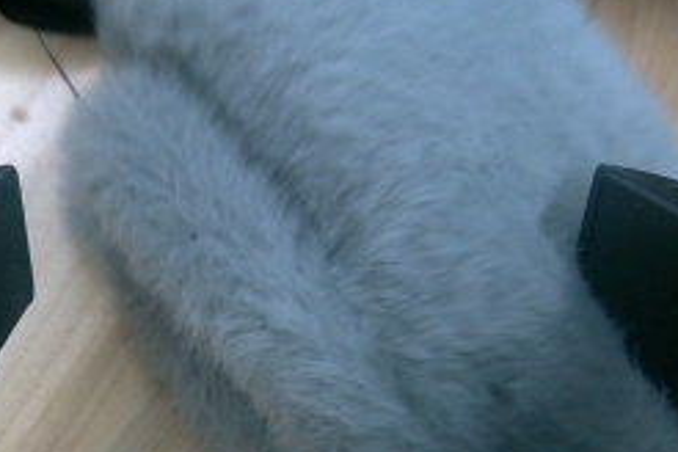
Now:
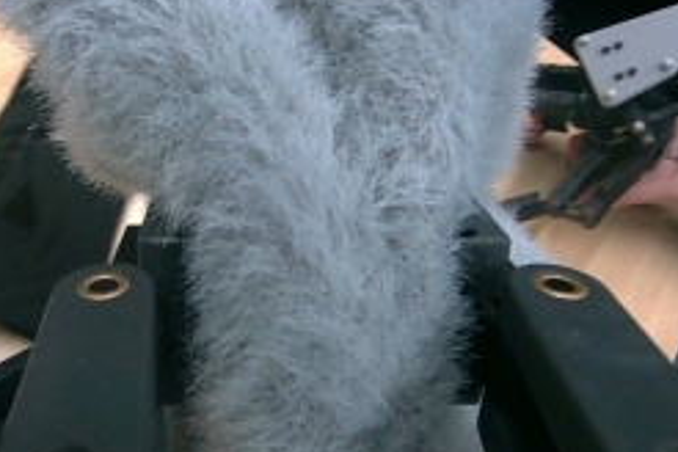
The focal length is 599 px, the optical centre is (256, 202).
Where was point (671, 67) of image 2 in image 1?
out of view
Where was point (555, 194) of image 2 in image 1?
out of view
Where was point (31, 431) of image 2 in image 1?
on the gripper
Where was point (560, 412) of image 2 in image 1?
on the gripper
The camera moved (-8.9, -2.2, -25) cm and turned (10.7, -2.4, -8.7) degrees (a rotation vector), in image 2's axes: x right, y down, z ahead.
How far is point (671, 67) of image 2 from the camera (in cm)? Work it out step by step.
Match in image 1: out of view, so can't triangulate
Depth ≈ 34.5 cm
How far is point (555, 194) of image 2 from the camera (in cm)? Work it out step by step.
Match in image 1: out of view, so can't triangulate
Depth ≈ 39.9 cm
